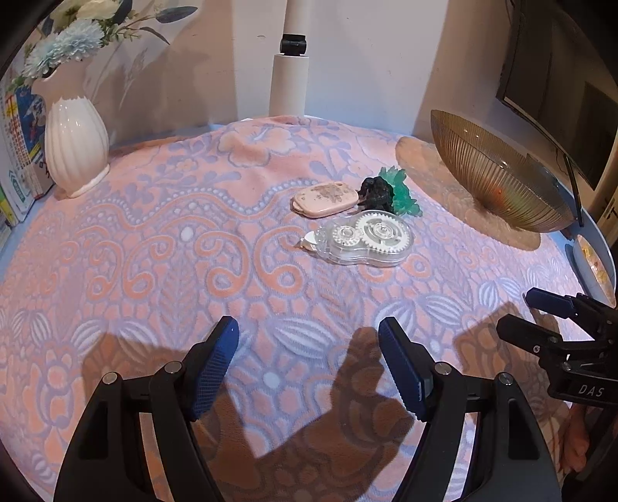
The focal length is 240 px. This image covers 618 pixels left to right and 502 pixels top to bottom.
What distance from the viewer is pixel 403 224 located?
0.165 metres

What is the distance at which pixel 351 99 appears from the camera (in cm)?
32.9

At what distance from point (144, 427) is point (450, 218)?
29.0 cm

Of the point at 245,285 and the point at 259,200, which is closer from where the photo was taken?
the point at 245,285

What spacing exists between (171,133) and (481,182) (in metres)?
0.448

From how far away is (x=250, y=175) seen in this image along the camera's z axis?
21.1cm

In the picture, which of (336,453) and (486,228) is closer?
(336,453)

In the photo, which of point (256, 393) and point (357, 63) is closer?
point (256, 393)

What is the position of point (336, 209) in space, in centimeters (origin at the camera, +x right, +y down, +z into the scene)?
(2.3, -3.8, 18.0)

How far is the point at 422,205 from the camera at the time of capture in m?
0.213

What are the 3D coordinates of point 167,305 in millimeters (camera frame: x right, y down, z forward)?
(-81, 28, 120)

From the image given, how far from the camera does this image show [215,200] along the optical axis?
0.602 ft

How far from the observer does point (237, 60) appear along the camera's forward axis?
0.255 m

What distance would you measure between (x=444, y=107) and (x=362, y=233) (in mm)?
406

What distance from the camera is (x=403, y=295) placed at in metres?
0.142

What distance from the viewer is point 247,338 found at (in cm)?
11.6

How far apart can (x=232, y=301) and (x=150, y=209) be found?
120 mm

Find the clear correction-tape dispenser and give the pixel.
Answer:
(363, 241)
